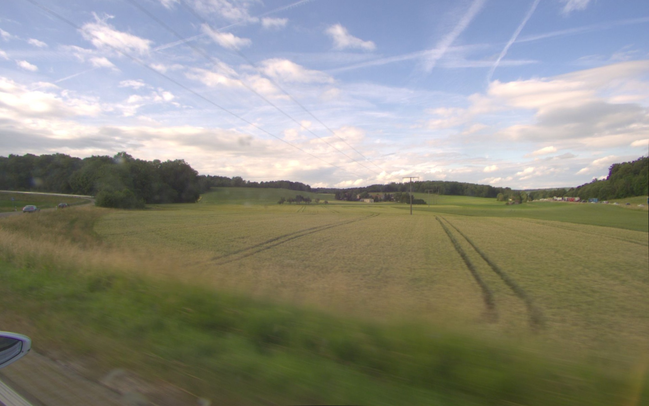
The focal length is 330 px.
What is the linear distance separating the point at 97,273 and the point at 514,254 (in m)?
33.6

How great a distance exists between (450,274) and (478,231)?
35.1 meters

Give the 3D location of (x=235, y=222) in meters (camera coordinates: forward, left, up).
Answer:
(63.03, 16.94, -2.37)

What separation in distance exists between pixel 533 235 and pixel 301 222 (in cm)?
3991

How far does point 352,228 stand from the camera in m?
53.6

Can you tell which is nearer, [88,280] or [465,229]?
[88,280]

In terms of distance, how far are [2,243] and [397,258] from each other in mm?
25151

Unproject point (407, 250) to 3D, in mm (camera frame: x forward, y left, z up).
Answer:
(32315, -8055, -3884)

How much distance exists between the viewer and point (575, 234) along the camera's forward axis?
162 feet

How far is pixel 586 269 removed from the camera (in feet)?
83.9

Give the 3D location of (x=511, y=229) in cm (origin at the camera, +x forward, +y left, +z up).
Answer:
(5806, -3262, -347)

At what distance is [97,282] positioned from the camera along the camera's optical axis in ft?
23.9

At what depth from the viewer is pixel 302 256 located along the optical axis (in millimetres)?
29633

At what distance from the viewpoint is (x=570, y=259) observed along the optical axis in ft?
96.9

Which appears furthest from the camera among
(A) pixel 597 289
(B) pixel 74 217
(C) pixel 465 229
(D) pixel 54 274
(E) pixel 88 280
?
(B) pixel 74 217

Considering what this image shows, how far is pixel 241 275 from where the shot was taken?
2315 centimetres

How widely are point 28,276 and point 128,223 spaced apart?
55.5 metres

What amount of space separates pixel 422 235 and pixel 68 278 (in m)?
41.3

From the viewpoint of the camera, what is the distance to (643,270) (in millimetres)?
25400

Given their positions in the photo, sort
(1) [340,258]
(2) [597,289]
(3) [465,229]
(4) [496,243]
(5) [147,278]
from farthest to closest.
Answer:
(3) [465,229], (4) [496,243], (1) [340,258], (2) [597,289], (5) [147,278]

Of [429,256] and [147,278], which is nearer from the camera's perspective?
[147,278]

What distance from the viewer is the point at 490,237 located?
44.9m
